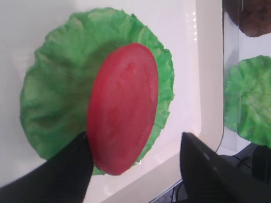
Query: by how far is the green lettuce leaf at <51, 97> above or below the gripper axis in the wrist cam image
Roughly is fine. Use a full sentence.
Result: Relative to where the jaws point in the wrist view, the green lettuce leaf at <51, 97> is 2 cm up.
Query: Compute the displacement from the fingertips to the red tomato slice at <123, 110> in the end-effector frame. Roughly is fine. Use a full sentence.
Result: For the jaws to reach the red tomato slice at <123, 110>, they need to travel 1 cm to the left, 2 cm up and 0 cm forward.
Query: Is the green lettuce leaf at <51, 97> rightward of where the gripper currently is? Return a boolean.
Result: False
